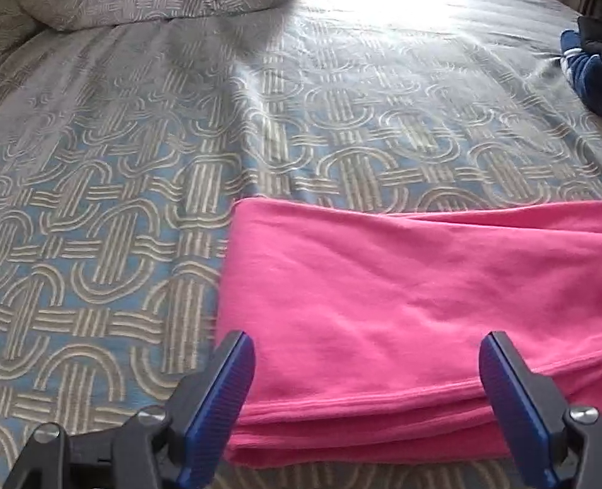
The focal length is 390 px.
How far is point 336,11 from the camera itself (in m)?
0.58

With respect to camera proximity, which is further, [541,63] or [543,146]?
[541,63]

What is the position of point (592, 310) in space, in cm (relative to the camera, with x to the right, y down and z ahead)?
(16.7, 4.0, 17.8)

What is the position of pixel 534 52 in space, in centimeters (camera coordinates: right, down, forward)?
(35.9, -31.2, 48.6)

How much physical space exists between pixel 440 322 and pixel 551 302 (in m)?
0.07

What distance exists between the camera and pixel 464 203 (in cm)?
25.8

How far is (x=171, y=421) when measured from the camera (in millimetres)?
78

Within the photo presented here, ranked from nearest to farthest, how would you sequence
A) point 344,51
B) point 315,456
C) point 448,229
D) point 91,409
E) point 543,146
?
point 315,456 → point 91,409 → point 448,229 → point 543,146 → point 344,51

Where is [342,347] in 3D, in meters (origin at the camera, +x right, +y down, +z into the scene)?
(0.017, 0.046, 0.168)

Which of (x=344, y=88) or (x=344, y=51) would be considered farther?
(x=344, y=51)

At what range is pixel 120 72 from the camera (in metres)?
0.43

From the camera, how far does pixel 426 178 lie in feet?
0.91

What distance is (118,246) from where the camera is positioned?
0.25m

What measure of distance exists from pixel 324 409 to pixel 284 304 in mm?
57

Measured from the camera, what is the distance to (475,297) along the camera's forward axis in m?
0.19

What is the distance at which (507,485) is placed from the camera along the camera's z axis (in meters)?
0.13

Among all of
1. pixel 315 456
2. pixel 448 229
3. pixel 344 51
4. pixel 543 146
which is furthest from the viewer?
pixel 344 51

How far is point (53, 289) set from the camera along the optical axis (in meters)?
0.22

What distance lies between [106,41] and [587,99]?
70.6 cm

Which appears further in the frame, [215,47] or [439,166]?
[215,47]

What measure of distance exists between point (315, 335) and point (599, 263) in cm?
17.9

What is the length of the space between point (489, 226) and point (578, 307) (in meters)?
0.08

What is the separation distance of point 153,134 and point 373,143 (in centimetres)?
19.6
